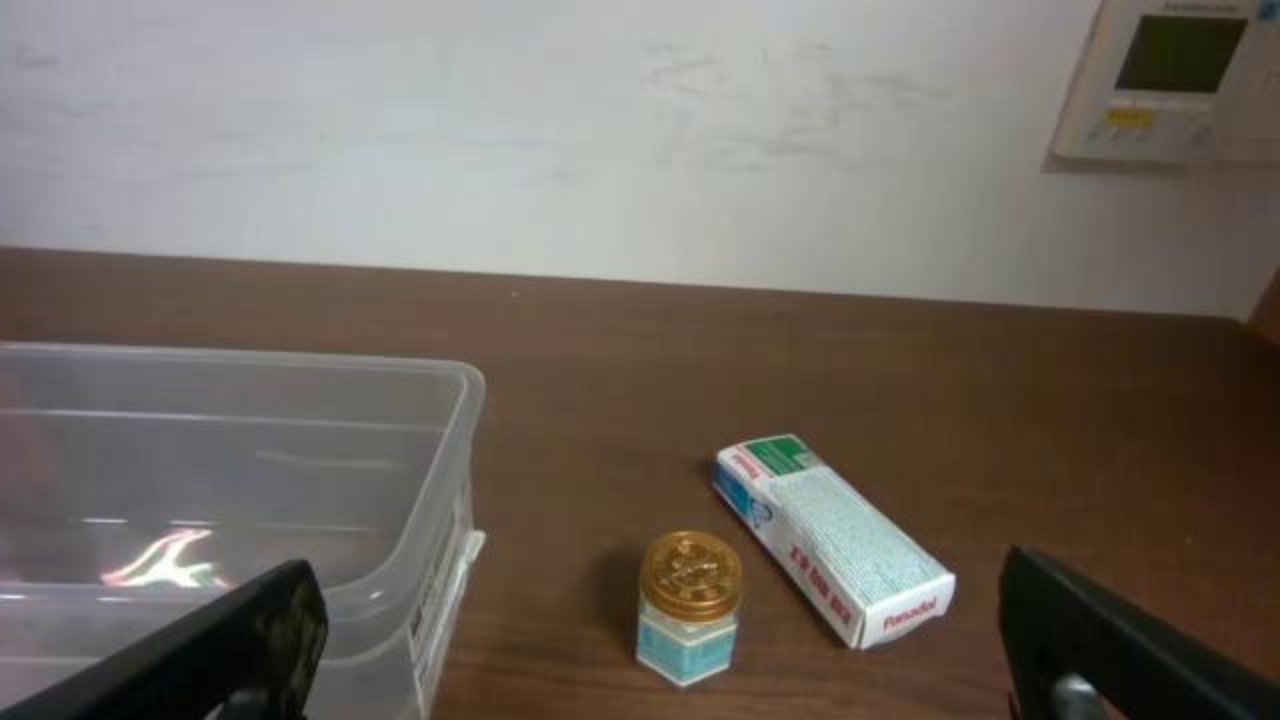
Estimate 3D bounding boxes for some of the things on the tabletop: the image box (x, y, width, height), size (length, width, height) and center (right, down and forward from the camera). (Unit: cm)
- small jar: [636, 530, 106, 156]; [3.7, 3.6, 5.4]; [1.8, 10.5, 26.3] cm

